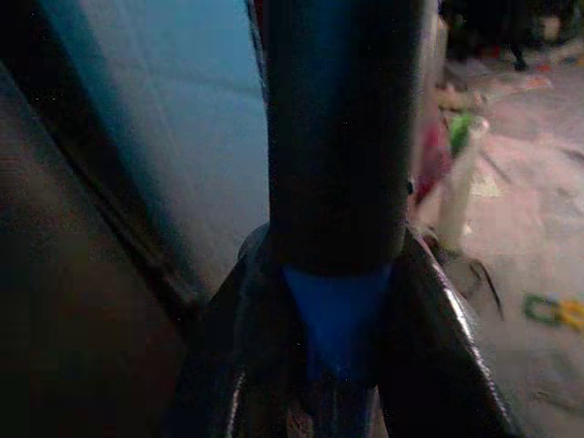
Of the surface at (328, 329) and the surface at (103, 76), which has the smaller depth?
the surface at (328, 329)
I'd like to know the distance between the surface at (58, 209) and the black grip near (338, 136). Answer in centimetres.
48.6 cm
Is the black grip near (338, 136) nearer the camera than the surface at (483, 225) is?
yes
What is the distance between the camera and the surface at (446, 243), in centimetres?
99.7 cm
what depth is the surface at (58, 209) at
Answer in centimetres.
44.5 cm
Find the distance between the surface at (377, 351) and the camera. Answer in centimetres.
7.0 cm
